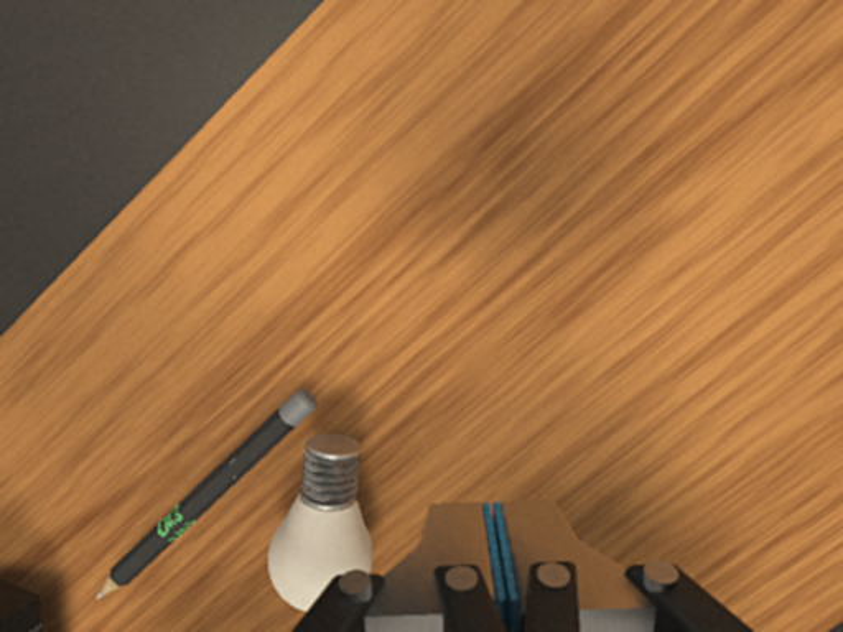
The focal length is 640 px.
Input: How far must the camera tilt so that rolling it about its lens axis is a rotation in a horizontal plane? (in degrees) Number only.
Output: 11
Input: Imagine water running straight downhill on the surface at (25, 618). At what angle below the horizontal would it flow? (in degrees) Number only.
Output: 70
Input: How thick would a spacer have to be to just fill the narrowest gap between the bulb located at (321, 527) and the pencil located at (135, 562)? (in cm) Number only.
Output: 0.8
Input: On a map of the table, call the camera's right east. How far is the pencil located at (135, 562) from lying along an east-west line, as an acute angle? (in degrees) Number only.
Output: 44
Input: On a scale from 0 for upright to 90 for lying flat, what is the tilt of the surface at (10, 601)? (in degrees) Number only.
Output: 0
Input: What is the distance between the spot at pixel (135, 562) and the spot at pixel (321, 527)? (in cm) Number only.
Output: 7.3
